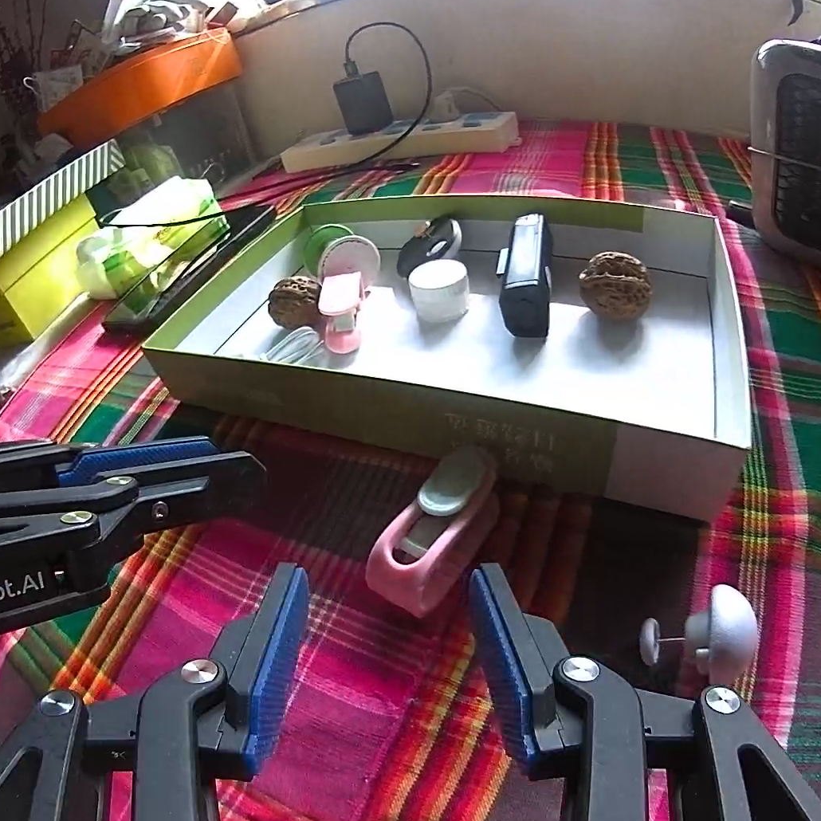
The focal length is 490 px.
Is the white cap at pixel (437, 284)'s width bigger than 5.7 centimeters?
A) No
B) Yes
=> A
